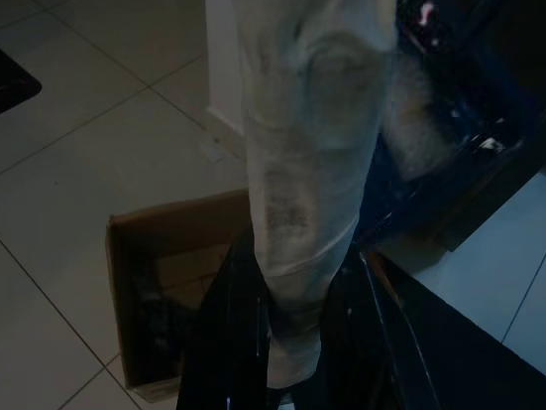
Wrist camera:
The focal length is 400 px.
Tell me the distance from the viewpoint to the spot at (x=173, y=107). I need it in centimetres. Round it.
about 100 centimetres
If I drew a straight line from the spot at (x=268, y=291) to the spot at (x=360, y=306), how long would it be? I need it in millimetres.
about 17 millimetres
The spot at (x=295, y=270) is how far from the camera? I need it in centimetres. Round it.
about 7 centimetres
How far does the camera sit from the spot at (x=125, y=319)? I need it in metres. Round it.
about 0.61 metres
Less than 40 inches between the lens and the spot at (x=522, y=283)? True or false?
true
